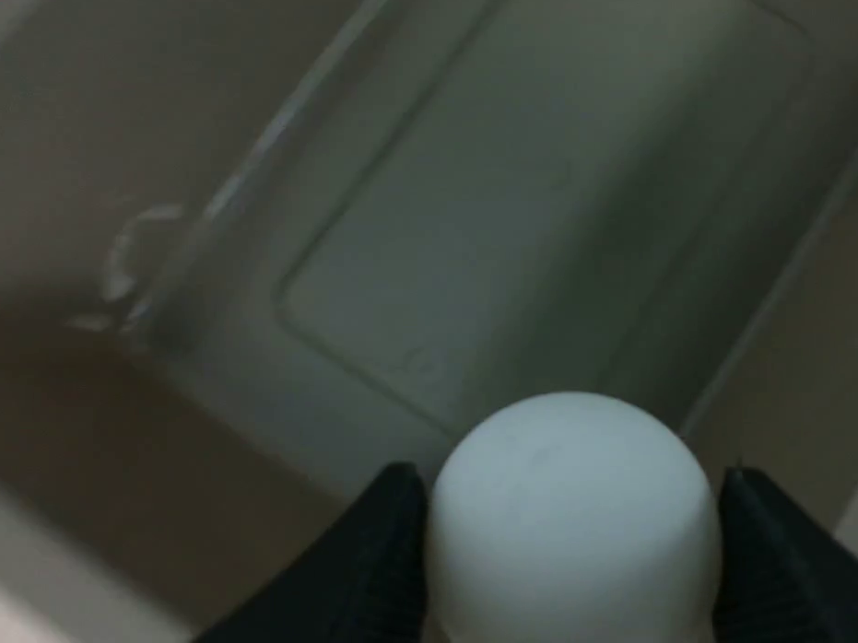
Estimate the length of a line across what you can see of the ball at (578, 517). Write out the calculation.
Physical size ≈ 3.6 cm
Endpoints: (429, 517), (717, 517)
Size in the image = 717 − 429 = 288 px
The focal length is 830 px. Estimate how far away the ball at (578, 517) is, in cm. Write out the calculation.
Depth = focal length × physical size ÷ size in the image = 830 × 3.6 ÷ 288 = 10.4 cm
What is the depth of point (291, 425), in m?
0.251
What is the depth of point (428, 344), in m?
0.257
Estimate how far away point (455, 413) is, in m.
0.253
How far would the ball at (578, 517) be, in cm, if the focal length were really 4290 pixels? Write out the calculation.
Depth = focal length × physical size ÷ size in the image = 4290 × 3.6 ÷ 288 = 53.6 cm
